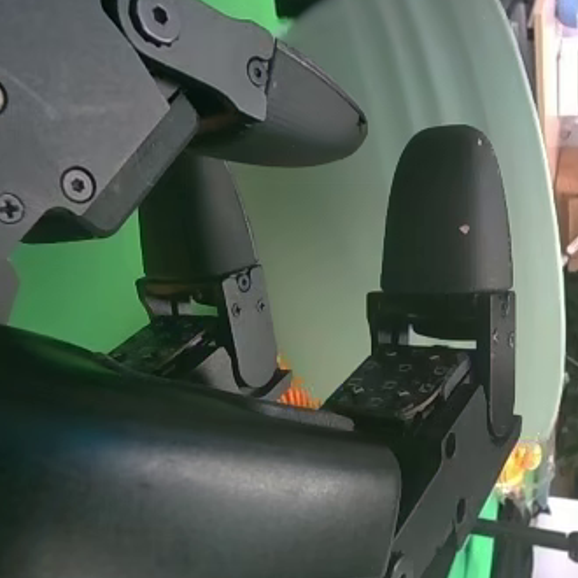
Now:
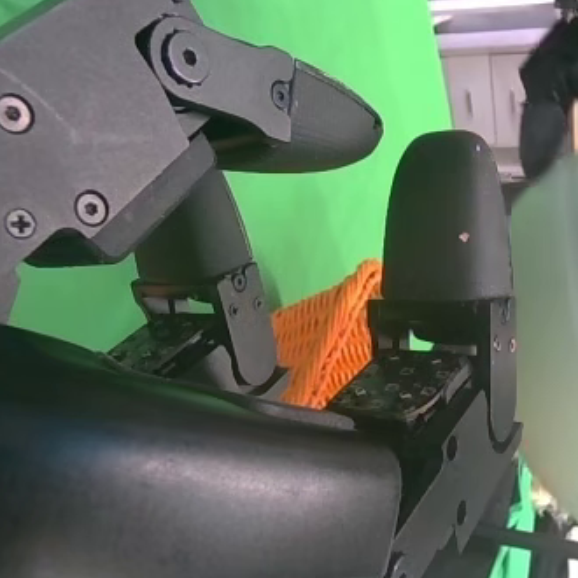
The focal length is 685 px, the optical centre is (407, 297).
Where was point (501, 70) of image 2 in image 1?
hidden
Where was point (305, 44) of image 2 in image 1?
hidden
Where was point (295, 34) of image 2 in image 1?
hidden
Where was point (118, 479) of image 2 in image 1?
on the gripper
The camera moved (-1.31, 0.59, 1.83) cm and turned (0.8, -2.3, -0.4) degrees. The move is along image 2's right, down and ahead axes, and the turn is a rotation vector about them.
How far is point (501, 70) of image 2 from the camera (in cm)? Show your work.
Same point in image 1: hidden, so can't triangulate
Depth ≈ 208.7 cm
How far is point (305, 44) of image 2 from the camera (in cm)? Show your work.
Same point in image 1: hidden, so can't triangulate
Depth ≈ 54.3 cm
